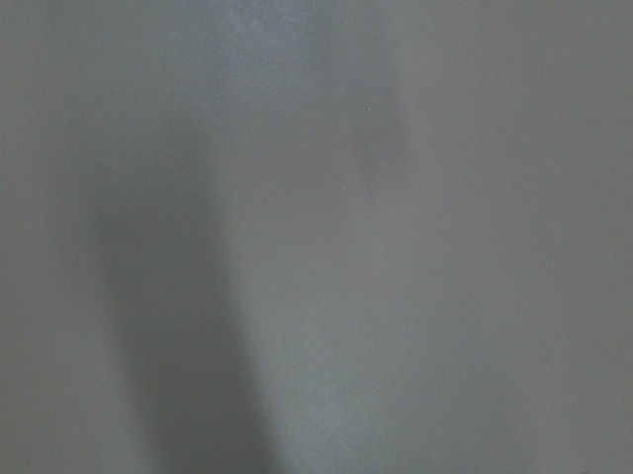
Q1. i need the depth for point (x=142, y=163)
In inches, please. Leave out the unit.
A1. 13.9

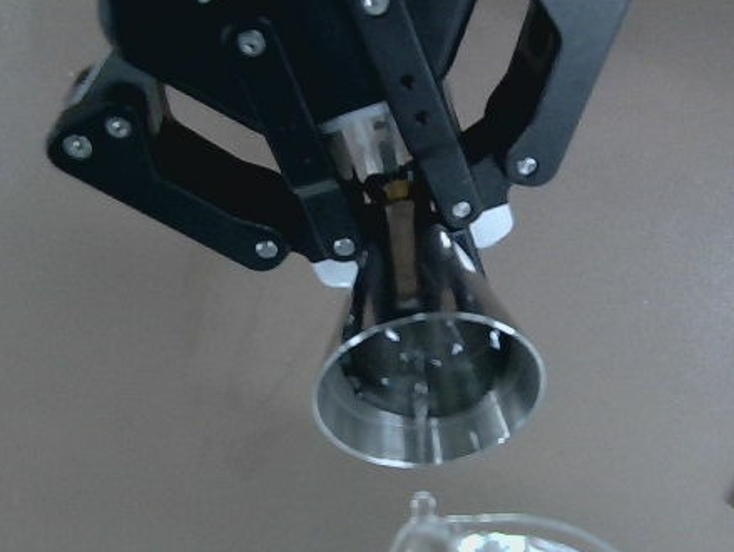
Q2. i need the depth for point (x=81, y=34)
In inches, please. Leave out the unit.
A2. 13.8

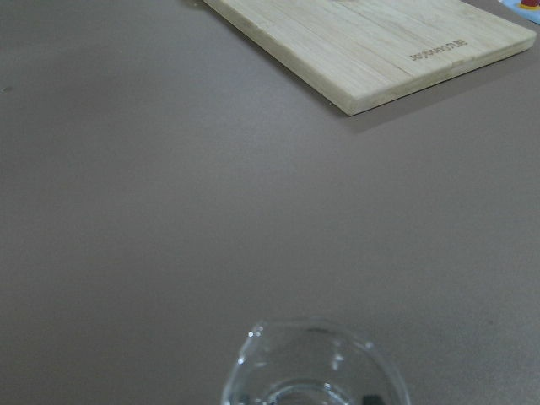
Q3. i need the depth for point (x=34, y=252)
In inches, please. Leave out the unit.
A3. 8.3

